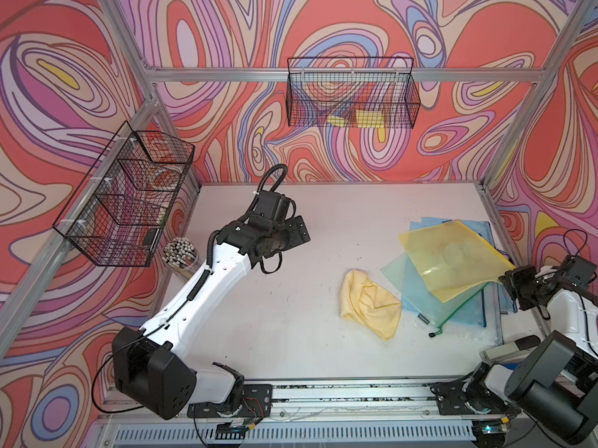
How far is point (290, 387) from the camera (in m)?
0.781
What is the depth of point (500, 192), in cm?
118.5
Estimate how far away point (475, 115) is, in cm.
104.8
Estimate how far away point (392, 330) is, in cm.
85.9
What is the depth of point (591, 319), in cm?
51.1
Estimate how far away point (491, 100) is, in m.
1.003
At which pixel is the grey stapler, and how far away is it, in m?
(518, 347), 0.786 m
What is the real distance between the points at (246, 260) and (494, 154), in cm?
106.7
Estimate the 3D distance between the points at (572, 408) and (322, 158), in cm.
97.3
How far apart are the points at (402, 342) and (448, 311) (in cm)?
16.1
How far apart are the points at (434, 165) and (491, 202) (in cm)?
27.7
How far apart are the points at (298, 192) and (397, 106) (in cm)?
50.2
